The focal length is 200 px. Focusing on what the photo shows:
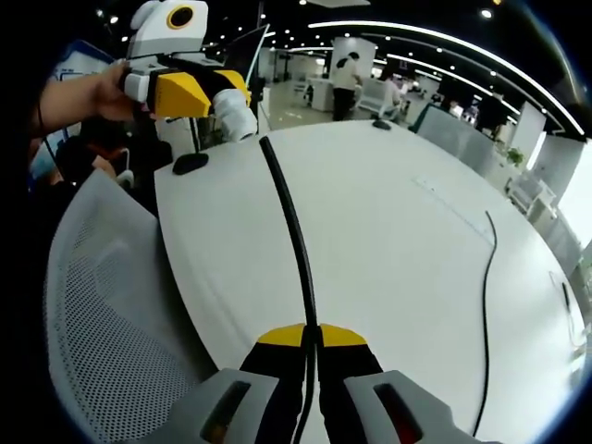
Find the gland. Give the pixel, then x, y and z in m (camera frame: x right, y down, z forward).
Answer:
[236,115], at (-0.036, -0.060, 0.085)

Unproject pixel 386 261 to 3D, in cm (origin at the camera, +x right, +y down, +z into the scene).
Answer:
(12.5, 4.9, 28.1)

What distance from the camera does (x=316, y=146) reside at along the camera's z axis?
54.3 cm

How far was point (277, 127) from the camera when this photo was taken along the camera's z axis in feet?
9.010

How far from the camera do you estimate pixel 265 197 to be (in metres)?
0.358

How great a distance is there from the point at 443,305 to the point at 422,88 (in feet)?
19.293

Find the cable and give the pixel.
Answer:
(294, 236)

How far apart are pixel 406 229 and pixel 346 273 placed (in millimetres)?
163

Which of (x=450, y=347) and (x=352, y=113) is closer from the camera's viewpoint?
(x=450, y=347)

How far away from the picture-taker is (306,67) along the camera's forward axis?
3961 millimetres

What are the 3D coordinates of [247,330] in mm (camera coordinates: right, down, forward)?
(-66, 115, 196)

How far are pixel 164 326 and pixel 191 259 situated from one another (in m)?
0.109

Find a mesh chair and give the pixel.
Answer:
(103, 315)

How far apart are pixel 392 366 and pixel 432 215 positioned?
338mm

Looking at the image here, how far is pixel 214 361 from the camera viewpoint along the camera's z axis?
0.538 ft

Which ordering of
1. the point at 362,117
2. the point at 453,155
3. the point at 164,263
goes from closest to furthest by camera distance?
1. the point at 164,263
2. the point at 453,155
3. the point at 362,117

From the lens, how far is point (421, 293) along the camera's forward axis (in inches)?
9.60

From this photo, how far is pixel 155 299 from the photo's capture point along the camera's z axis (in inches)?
7.79

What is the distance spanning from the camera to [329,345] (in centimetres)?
7.8

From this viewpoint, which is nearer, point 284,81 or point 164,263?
point 164,263
